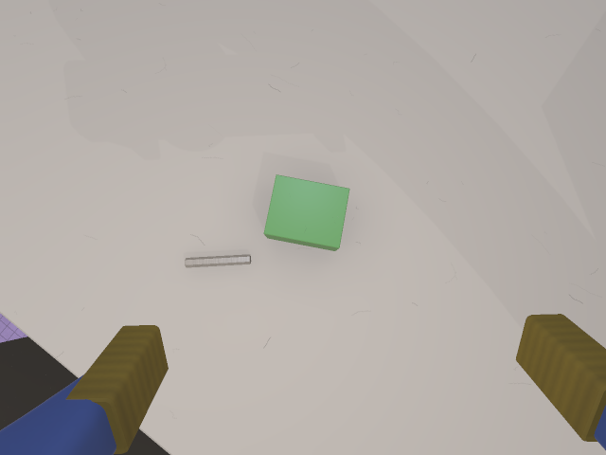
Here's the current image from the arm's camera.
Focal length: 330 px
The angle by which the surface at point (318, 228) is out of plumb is 90 degrees.
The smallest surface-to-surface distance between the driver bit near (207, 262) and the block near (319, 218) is 1.5 centimetres.
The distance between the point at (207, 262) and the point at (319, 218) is 7.5 centimetres.
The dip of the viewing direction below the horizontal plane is 82 degrees.
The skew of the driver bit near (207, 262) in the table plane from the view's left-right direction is 3 degrees.
